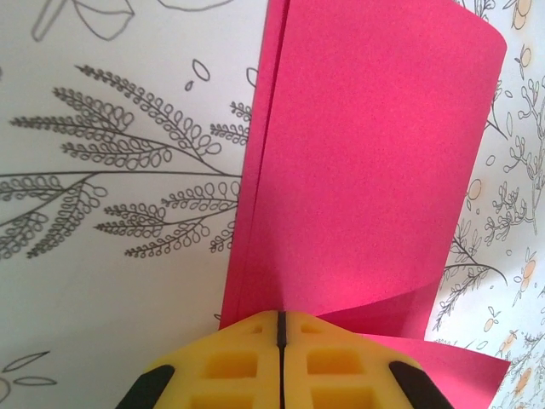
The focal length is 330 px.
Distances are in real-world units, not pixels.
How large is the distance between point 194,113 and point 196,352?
5.0cm

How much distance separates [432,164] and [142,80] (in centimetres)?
9.5

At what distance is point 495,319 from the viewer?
18.1 cm

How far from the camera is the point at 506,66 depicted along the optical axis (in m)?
0.124

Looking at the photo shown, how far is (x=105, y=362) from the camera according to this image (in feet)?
0.235

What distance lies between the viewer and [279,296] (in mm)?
93

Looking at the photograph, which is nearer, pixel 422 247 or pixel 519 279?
pixel 422 247

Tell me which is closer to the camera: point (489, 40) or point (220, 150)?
point (220, 150)

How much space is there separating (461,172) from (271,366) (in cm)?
10.4

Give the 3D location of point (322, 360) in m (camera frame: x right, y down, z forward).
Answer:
(0.010, 0.034, 0.072)

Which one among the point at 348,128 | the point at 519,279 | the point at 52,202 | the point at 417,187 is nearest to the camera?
the point at 52,202

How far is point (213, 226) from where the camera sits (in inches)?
3.03

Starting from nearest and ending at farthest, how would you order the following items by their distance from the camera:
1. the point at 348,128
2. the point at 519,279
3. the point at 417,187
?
1. the point at 348,128
2. the point at 417,187
3. the point at 519,279

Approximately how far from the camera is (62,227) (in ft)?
0.200

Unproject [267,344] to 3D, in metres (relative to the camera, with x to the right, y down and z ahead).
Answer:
(-0.002, 0.030, 0.071)

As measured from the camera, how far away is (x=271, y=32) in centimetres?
7.2

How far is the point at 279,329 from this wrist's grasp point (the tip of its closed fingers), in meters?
0.017

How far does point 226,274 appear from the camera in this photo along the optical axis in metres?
0.082

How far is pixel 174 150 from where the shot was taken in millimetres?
68

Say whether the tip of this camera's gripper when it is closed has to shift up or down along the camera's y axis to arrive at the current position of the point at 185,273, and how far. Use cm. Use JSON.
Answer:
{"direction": "up", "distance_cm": 1.8}

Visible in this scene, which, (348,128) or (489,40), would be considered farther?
(489,40)

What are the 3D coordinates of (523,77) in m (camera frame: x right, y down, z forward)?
(0.100, -0.052, 0.133)

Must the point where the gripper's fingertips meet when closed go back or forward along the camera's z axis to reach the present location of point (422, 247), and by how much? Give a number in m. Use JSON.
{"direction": "forward", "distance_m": 0.030}

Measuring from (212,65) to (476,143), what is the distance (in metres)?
0.107

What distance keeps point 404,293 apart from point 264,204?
0.075 metres

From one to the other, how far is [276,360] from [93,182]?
4.9cm

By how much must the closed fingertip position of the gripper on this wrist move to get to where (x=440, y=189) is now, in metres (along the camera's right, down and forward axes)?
(0.058, -0.040, 0.027)
